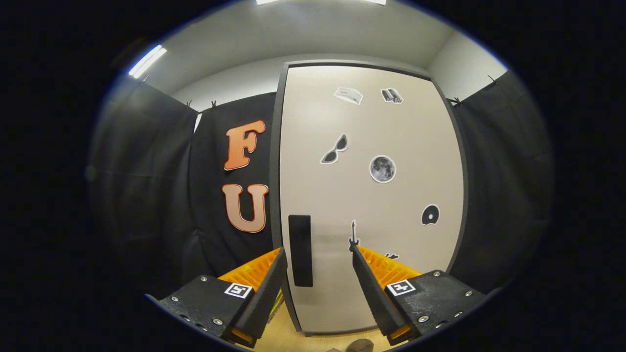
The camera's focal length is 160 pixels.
Question: Depth to point (338, 240), please. A rough figure will do.
Answer: 23 cm

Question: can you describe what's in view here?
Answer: a wide fisheye view shows a pale door or cabinet front with a dark frame, a black handle plate and several stickers, including a moon and sunglasses. black curtains hang on both sides, with big orange letters f and u on the left one. two gripper fingers with orange parts and square markers reach in from the bottom.

Question: distance from camera to the point at (367, 195)? A rough figure will do.
Answer: 23 cm

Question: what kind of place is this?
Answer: it's an indoor spot with black curtains around a pale door or cabinet and a light wood-look floor.

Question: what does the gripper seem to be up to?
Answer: probably reaching to open the door

Question: Find the distance between point (184, 176) and the dark handle at (300, 250). A rough figure will do.
Answer: 101 cm

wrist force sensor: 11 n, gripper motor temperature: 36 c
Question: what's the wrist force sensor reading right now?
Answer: 11 n

